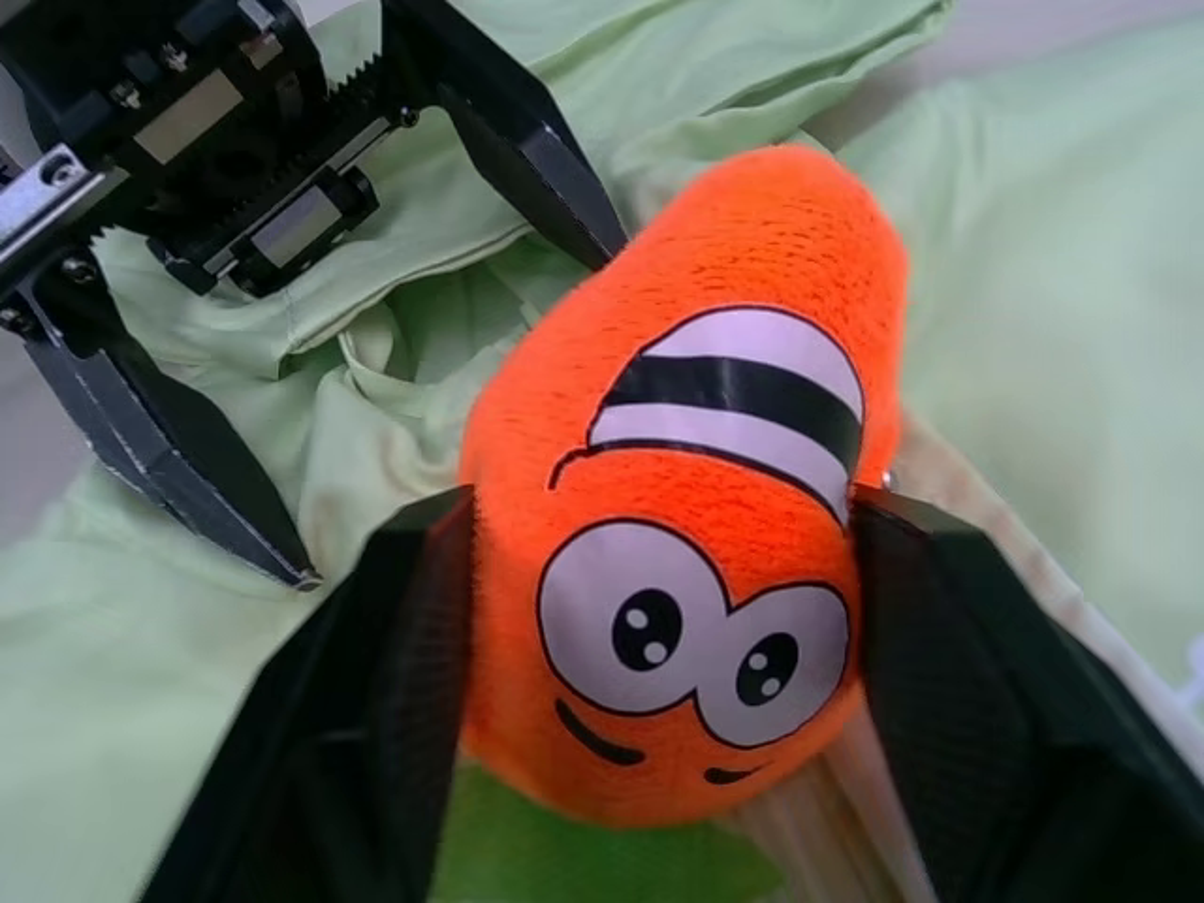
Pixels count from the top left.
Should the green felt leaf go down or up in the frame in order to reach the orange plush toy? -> Up.
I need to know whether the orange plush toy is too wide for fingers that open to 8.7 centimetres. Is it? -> Nope.
